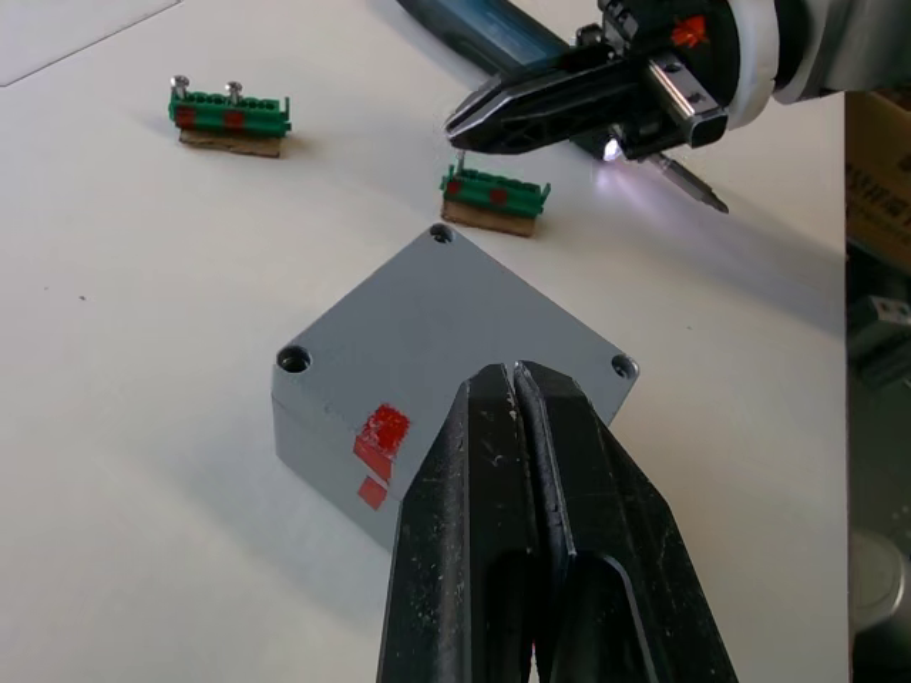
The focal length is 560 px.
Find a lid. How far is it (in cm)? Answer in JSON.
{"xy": [470, 322], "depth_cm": 15.1}
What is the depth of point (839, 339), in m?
0.304
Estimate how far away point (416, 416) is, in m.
0.132
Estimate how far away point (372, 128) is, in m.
0.278
